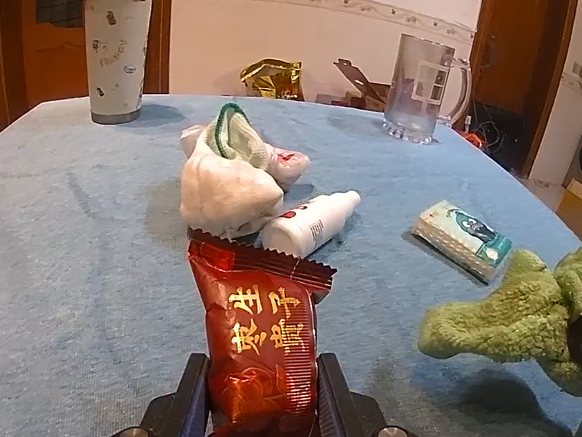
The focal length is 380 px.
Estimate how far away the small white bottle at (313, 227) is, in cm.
24.0
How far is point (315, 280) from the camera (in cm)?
12.9
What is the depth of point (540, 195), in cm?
244.8
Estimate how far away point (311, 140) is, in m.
0.425
